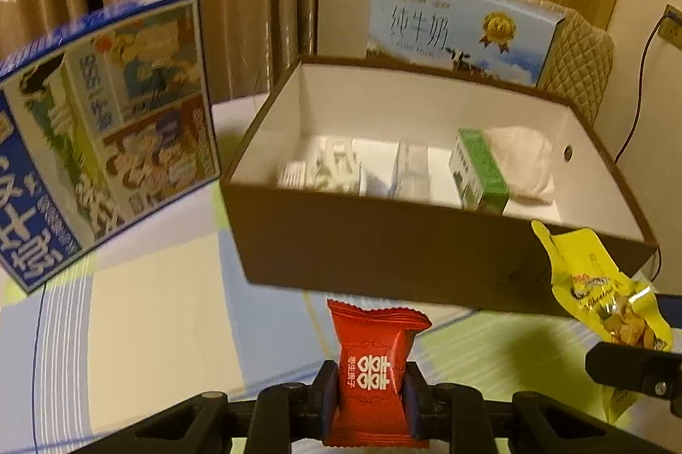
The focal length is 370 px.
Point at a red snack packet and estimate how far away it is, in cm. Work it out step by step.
Pixel: (376, 340)
Endpoints: (375, 445), (379, 309)
Span in pixels = sqrt((379 - 375)^2 + (445 - 309)^2) = 136 px
Real span ≈ 5.6 cm
Depth = focal length * real span / span in pixels = 370 * 5.6 / 136 = 15.2 cm
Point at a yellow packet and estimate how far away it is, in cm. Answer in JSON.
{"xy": [614, 303], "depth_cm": 15.5}
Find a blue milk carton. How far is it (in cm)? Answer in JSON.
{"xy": [426, 19], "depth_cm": 43.1}
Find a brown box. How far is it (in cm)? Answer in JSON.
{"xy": [296, 238], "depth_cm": 26.5}
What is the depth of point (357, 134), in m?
0.456
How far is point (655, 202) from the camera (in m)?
0.693
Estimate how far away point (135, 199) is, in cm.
32.9
